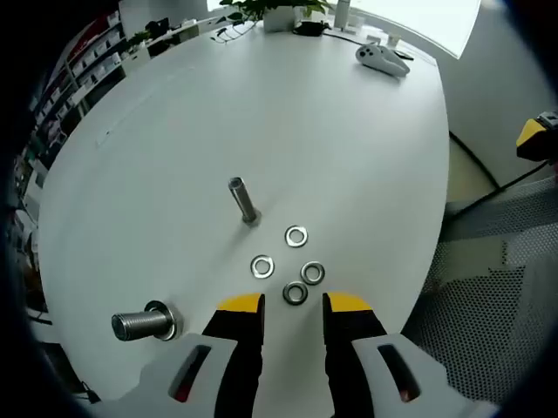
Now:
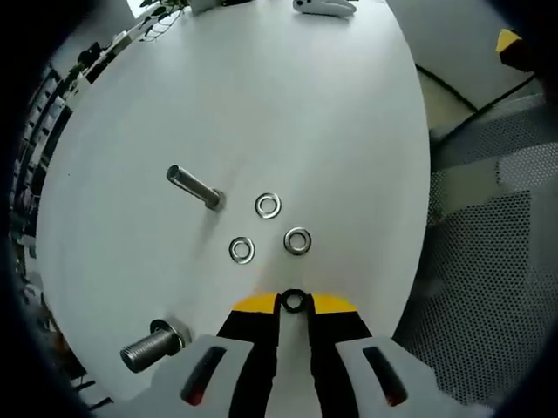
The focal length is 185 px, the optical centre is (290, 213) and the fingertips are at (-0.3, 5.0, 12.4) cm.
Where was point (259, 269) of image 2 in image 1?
[273, 286]
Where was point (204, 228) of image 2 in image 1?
[234, 238]
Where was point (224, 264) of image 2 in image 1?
[242, 274]
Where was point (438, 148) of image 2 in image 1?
[451, 221]
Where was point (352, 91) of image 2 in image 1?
[391, 150]
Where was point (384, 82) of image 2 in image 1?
[419, 145]
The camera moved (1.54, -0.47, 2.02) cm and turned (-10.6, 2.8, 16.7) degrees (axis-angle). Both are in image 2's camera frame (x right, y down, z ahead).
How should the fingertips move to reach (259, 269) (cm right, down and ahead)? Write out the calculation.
Match in image 1: (273, 286)
Lens distortion: too large to triangulate
Depth by eye ≈ 12.9 cm
Right of the camera ≈ -2.3 cm
Down from the camera ≈ 4.1 cm
From the fingertips = (right, down, depth) - fingertips = (-2.3, 4.1, 12.9) - (-0.3, 5.0, 12.4) = (-2.0, -0.9, 0.5) cm
Between the fingers? maybe
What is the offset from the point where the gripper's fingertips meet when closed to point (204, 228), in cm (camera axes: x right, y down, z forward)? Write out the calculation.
Match in image 1: (234, 238)
Lens distortion: too large to triangulate
Depth by eye ≈ 13.5 cm
Right of the camera ≈ -6.8 cm
Down from the camera ≈ 1.2 cm
From the fingertips = (right, down, depth) - fingertips = (-6.8, 1.2, 13.5) - (-0.3, 5.0, 12.4) = (-6.5, -3.8, 1.1) cm
Between the fingers? no
